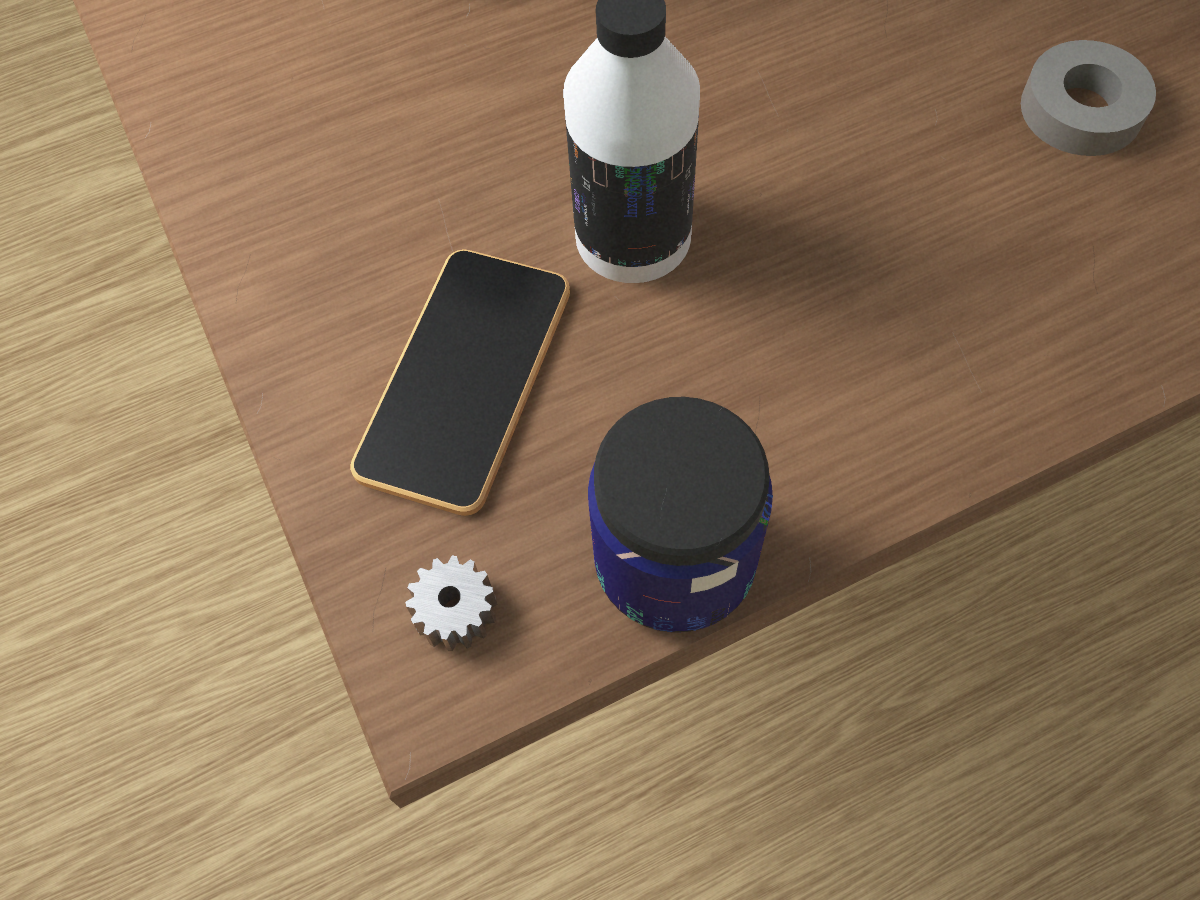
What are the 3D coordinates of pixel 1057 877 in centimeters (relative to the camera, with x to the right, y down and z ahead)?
(45.4, 42.4, 115.3)

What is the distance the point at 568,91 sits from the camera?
21.00 inches

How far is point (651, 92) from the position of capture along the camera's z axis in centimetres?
51.3

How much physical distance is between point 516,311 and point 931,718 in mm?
815

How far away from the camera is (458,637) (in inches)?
20.92

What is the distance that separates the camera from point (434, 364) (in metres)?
0.59

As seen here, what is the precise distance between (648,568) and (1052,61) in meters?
0.40

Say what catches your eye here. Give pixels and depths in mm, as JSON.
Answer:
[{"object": "phone", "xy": [461, 382], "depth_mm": 590}, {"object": "bottle", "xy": [632, 144], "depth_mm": 524}]

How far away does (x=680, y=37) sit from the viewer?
0.70 m

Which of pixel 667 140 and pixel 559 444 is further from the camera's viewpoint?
pixel 559 444

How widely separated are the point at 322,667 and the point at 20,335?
24.10 inches

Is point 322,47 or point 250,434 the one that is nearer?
point 250,434

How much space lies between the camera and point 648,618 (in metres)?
0.52

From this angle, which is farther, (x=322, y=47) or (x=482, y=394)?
(x=322, y=47)

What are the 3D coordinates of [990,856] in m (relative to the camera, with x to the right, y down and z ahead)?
(0.391, 0.407, 1.164)

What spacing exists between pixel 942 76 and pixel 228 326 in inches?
16.95

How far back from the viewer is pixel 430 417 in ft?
1.91

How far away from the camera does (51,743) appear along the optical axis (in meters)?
1.25
